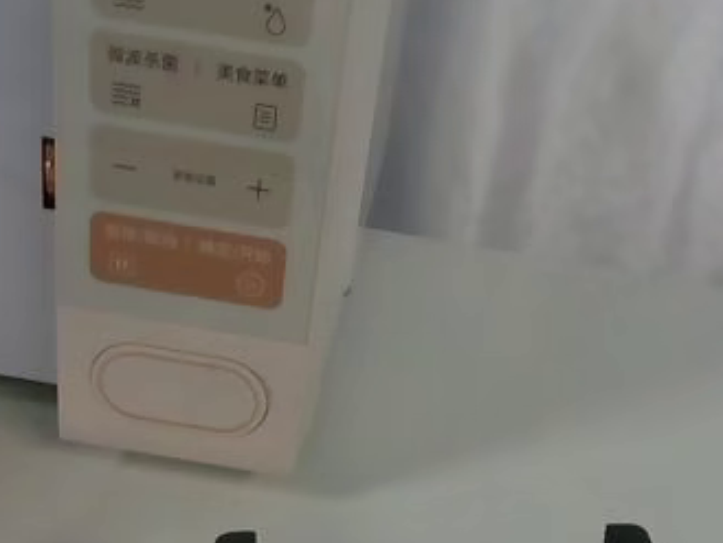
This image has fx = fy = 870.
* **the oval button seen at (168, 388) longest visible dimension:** 57 mm
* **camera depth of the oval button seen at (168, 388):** 274 mm
